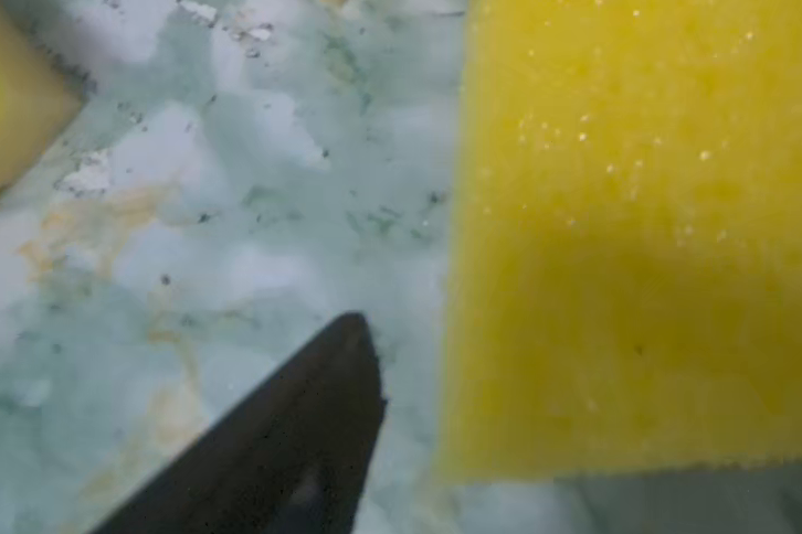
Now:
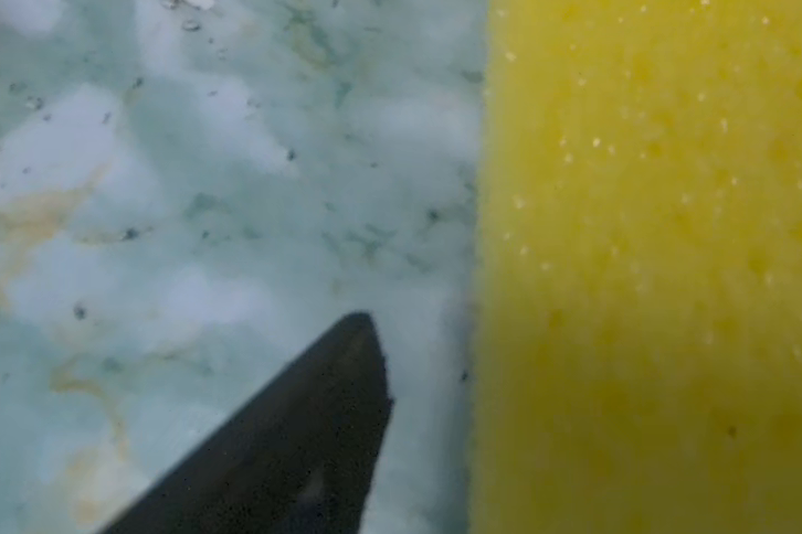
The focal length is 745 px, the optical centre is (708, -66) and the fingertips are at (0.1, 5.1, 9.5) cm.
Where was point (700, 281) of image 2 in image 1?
[622, 233]
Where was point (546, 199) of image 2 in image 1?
[504, 170]
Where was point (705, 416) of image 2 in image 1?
[620, 338]
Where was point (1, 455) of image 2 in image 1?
[106, 391]
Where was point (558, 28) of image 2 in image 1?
[519, 38]
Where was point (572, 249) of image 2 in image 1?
[524, 210]
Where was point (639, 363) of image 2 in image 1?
[571, 298]
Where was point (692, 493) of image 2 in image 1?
[607, 400]
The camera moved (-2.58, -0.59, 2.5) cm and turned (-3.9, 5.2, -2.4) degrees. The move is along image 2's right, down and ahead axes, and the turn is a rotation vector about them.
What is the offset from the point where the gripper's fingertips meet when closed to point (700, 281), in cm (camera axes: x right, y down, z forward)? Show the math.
Match in image 1: (622, 233)
Lens distortion: small
Corrected for the turn = (622, 233) rotated by (3.9, -5.2, 2.4) degrees = (544, 174)
Shift in x = 544 − 700 = -156 px
Pixels from centre = 544 − 708 = -164 px
Depth = (focal length × move right − pixels from centre × move ahead) ÷ shift = (745 × (-2.58) − (-164) × 2.5) ÷ (-156) = (-1922.1 − (-410)) ÷ (-156) = -1512.1 ÷ (-156) = 9.7 cm
Right of the camera ≈ -0.1 cm
Down from the camera ≈ 4.2 cm
Offset = (right, down, depth) − fingertips = (-0.1, 4.2, 9.7) − (0.1, 5.1, 9.5) = (-0.2, -0.9, 0.2) cm
Between the fingers? maybe
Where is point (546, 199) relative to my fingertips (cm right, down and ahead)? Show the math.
Match in image 1: (504, 170)
Lens distortion: small
Corrected for the turn = (504, 170) rotated by (3.9, -5.2, 2.4) degrees = (425, 111)
Shift in x = 425 − 546 = -121 px
Pixels from centre = 425 − 708 = -283 px
Depth = (focal length × move right − pixels from centre × move ahead) ÷ shift = (745 × (-2.58) − (-283) × 2.5) ÷ (-121) = (-1922.1 − (-707.5)) ÷ (-121) = -1214.6 ÷ (-121) = 10.0 cm
Right of the camera ≈ -2.2 cm
Down from the camera ≈ 3.3 cm
Offset = (right, down, depth) − fingertips = (-2.2, 3.3, 10.0) − (0.1, 5.1, 9.5) = (-2.3, -1.8, 0.5) cm
Between the fingers? maybe
